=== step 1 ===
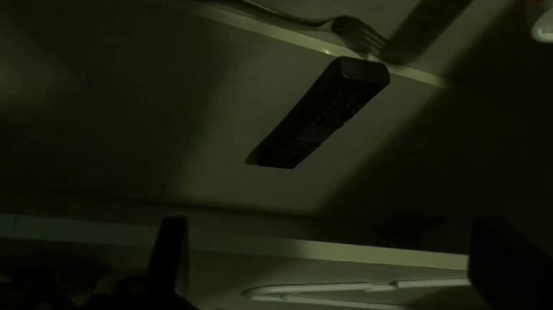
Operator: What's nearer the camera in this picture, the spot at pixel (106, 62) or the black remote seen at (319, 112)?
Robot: spot at pixel (106, 62)
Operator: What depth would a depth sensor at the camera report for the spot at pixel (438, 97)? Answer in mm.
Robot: 558
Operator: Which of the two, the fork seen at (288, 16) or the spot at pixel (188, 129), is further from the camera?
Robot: spot at pixel (188, 129)
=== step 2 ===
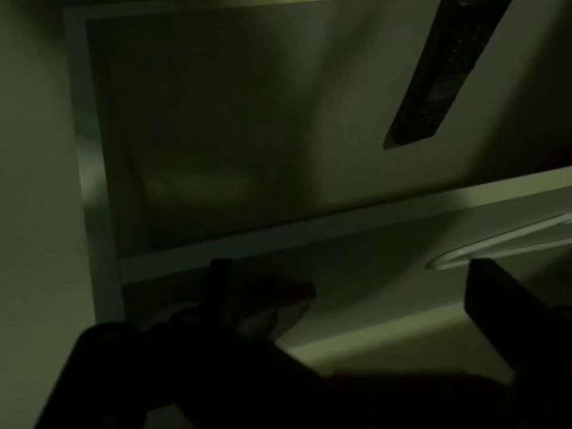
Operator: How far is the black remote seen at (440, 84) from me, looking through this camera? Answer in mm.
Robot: 419
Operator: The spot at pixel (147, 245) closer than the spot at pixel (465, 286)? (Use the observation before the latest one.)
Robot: Yes.
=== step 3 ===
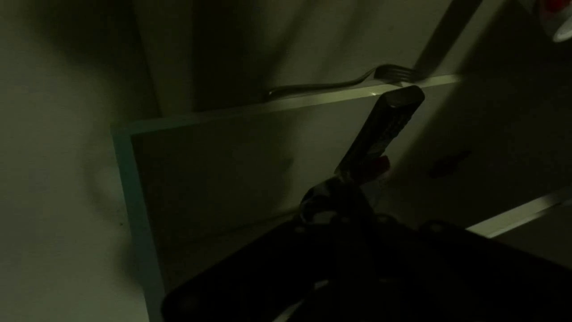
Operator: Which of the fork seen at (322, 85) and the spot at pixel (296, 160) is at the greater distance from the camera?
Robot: spot at pixel (296, 160)
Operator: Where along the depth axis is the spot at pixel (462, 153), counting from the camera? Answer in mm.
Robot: 810
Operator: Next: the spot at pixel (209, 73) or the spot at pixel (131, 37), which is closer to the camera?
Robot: spot at pixel (131, 37)
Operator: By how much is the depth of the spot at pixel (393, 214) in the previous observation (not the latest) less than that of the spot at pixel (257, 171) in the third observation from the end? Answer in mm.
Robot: 432
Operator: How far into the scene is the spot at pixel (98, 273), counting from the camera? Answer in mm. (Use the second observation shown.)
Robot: 208
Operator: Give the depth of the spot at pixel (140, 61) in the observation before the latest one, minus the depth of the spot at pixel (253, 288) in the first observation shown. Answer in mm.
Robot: -105
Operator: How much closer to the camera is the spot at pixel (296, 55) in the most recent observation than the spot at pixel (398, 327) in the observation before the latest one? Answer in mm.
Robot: 301
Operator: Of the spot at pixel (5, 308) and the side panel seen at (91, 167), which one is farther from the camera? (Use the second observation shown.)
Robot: spot at pixel (5, 308)
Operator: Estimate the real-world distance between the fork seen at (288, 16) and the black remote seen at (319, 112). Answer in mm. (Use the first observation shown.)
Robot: 109
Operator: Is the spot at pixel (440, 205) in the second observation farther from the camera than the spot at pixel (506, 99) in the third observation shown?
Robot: No.
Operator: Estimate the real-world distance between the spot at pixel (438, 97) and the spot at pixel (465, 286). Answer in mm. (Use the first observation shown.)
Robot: 191
